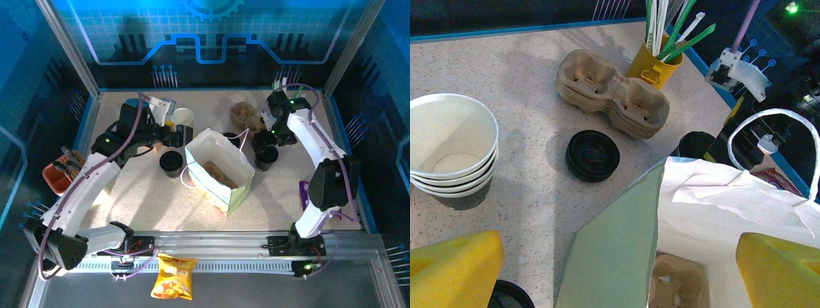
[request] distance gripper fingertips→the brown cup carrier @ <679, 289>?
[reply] 14.6 inches
